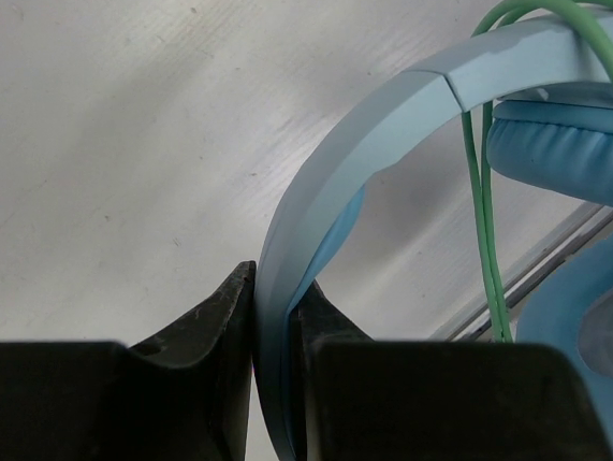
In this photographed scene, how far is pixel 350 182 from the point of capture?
9.5cm

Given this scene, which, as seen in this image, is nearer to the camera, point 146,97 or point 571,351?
point 571,351

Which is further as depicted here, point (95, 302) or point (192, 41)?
point (95, 302)

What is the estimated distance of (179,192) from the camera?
261 millimetres

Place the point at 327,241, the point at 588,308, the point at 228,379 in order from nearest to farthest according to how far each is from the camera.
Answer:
the point at 228,379 → the point at 327,241 → the point at 588,308

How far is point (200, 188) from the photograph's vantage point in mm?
263

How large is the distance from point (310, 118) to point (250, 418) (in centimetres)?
23.6

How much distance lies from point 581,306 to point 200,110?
0.698 feet

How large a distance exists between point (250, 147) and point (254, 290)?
166 millimetres

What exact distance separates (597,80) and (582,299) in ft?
0.33

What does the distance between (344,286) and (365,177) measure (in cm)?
22.6

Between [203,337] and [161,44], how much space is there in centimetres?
20.3

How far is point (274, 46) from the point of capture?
245 mm

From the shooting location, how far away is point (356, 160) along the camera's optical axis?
9.4 centimetres

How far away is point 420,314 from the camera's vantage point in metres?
0.34

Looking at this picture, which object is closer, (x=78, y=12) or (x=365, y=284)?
(x=78, y=12)

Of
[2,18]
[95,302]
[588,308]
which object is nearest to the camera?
[588,308]

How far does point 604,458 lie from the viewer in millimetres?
30

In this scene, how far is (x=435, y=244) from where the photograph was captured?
0.32 metres

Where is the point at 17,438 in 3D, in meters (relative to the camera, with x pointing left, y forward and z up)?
(0.020, 0.029, -0.015)

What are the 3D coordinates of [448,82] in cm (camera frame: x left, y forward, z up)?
(-3.0, 9.0, 3.1)

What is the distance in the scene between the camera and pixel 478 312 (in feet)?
1.17

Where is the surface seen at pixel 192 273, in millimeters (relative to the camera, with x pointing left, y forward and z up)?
(77, 281, -29)
